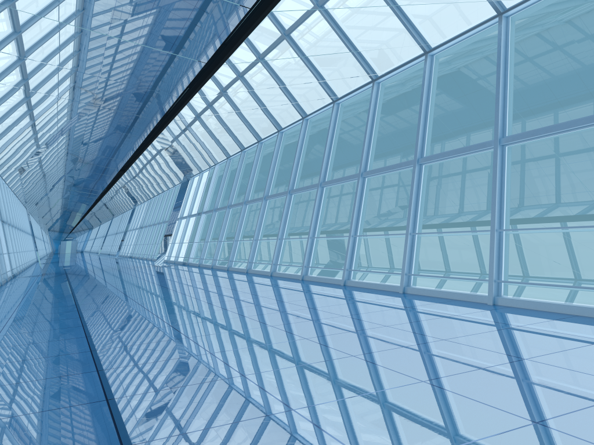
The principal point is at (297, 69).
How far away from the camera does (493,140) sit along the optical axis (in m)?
7.60

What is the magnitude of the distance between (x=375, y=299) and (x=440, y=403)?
4973 mm

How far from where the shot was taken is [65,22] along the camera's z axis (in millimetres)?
6690

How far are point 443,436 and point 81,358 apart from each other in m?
3.76

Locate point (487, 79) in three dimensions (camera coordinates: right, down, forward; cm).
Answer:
(2075, 103, 5348)

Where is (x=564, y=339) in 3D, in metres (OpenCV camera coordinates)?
(2.43, 2.45, 4.46)

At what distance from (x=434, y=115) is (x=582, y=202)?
1874 centimetres

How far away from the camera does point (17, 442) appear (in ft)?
9.14

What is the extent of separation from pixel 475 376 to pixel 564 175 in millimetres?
56138

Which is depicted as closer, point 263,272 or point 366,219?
point 263,272

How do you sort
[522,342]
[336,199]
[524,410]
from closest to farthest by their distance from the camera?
1. [524,410]
2. [522,342]
3. [336,199]

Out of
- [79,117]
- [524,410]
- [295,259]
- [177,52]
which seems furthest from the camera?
[295,259]

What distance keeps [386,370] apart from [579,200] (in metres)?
56.7

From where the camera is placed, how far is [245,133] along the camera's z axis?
51.1 feet

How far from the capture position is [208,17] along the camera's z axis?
6.05 meters

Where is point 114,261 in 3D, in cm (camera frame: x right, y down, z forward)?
(-1185, 1248, 3190)

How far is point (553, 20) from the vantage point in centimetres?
5702

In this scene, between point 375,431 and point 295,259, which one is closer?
point 375,431

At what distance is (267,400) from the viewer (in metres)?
3.26

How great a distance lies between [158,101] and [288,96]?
304 centimetres

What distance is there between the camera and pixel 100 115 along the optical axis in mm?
11000

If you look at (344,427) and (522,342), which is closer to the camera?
(344,427)

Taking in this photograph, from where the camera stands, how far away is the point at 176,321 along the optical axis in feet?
22.0
